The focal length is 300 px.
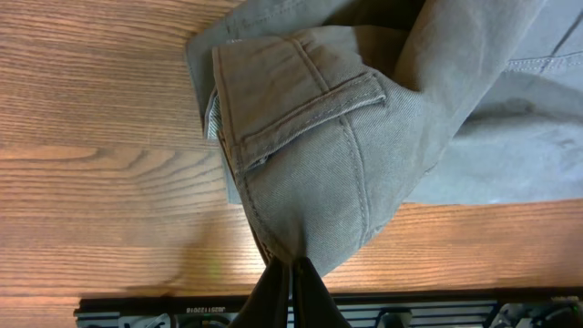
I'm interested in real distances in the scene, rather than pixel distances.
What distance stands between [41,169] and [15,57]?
10.1cm

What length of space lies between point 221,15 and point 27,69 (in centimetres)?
16.2

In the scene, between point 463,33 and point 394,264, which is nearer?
point 463,33

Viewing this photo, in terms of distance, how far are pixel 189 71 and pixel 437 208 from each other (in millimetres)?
306

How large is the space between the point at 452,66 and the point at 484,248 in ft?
1.013

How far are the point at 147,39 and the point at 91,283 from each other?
0.962ft

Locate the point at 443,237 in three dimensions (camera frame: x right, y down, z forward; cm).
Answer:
(19.1, 9.2, 37.4)

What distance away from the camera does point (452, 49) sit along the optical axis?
0.188 metres

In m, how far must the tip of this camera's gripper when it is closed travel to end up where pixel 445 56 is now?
0.169

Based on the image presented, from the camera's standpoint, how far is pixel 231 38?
9.24 inches

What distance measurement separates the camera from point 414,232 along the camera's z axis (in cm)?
36.4

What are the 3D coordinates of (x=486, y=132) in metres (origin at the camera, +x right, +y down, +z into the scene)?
(0.181, -0.030, 0.274)

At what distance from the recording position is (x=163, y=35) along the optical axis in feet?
0.766

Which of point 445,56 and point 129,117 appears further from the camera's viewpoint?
point 129,117

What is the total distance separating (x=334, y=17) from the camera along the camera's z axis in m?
0.237

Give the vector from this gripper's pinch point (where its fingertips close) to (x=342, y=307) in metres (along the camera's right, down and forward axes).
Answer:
(0.068, 0.159, 0.302)

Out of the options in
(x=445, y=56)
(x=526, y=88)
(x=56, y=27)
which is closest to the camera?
(x=445, y=56)

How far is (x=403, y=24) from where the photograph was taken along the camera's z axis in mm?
243

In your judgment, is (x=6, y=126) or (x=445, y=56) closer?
(x=445, y=56)

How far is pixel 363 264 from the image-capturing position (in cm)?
38.1

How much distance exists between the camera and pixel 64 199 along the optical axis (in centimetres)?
29.1

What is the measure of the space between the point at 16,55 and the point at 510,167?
0.450 meters

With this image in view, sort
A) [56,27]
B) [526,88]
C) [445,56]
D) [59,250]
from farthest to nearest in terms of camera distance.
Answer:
[59,250], [526,88], [56,27], [445,56]

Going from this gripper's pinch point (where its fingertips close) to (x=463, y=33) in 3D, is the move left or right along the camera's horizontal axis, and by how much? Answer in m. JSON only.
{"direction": "right", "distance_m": 0.111}

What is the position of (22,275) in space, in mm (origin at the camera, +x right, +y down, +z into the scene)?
(-305, 125, 330)

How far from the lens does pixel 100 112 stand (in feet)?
0.842

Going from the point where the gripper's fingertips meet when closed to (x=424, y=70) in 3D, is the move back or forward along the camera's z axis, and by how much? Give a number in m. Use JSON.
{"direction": "forward", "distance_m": 0.087}
